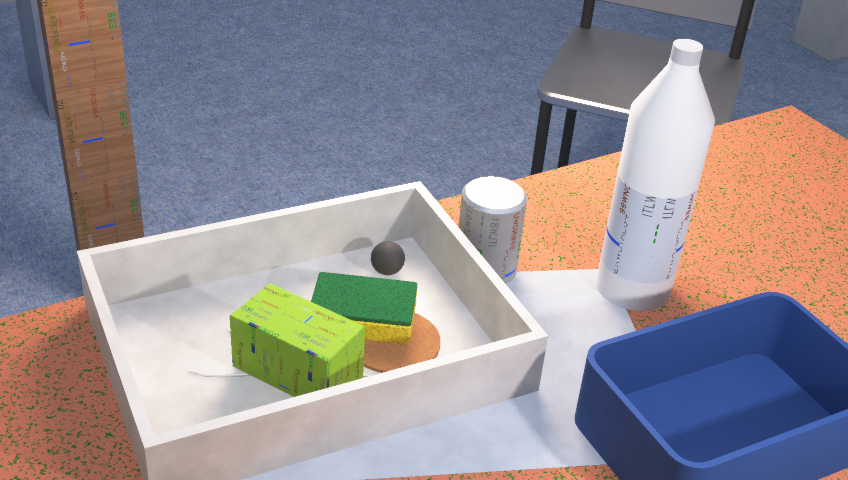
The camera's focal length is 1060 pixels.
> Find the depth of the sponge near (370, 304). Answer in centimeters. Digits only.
113.3
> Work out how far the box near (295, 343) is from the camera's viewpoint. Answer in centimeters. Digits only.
102.1
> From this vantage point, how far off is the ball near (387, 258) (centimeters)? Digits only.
120.8
